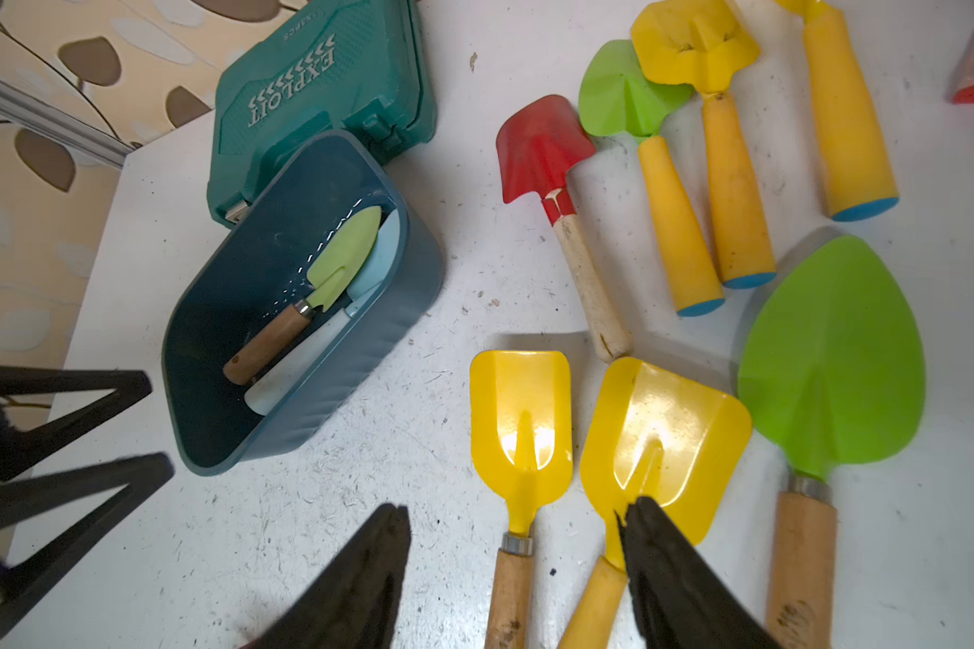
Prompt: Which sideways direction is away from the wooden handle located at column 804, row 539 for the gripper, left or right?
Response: left

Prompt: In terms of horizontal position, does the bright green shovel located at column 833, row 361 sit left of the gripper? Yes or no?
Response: no

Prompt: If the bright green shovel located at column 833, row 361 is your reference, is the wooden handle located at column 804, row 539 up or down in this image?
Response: down

